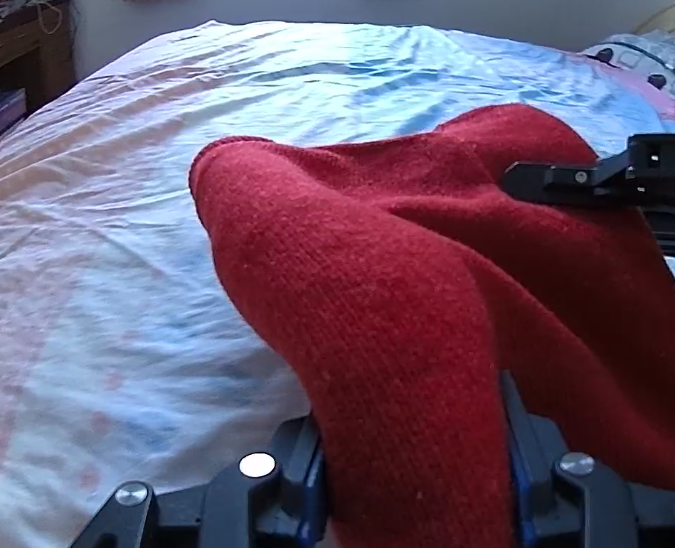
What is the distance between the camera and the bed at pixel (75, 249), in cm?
Maybe 31.6cm.

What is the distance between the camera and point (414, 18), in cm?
Maybe 187.9cm.

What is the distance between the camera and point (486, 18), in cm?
Maybe 185.8cm.

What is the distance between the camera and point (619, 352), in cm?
Maybe 13.1cm.

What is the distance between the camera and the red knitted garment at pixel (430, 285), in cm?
Maybe 9.9cm.

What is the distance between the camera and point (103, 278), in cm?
Maybe 29.1cm.

